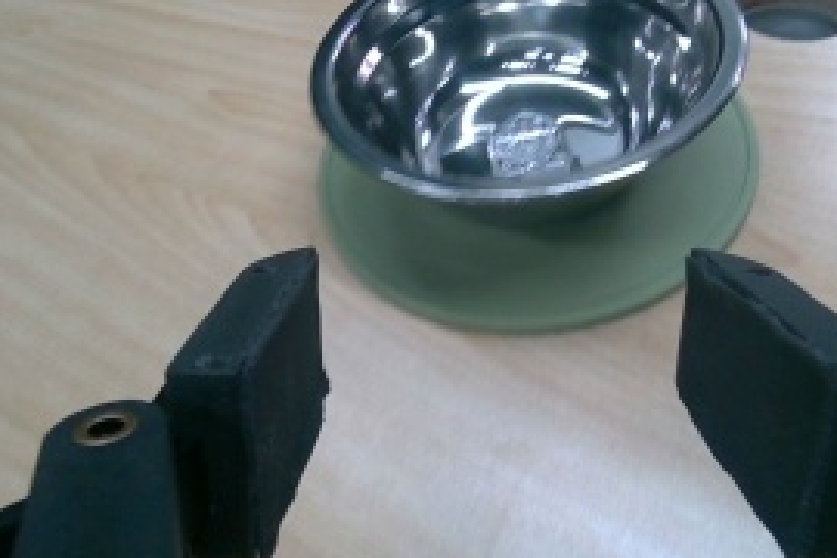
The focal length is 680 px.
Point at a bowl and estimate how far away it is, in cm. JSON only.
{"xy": [531, 63], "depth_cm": 26.7}
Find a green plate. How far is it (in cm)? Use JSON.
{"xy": [559, 274], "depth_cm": 21.5}
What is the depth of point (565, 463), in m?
0.181
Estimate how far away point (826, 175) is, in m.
0.224
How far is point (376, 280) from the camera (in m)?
0.227
